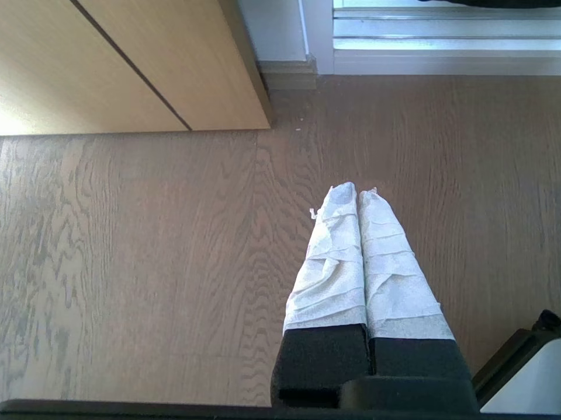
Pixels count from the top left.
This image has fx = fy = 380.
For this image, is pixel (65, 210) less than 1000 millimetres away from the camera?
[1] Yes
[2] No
1
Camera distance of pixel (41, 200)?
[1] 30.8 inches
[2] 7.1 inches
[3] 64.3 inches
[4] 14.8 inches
1
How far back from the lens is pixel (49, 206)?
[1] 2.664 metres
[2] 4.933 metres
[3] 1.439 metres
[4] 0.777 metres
4
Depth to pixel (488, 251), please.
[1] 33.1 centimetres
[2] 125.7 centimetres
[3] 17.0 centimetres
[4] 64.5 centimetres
4
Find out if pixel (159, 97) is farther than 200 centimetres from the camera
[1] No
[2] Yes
1
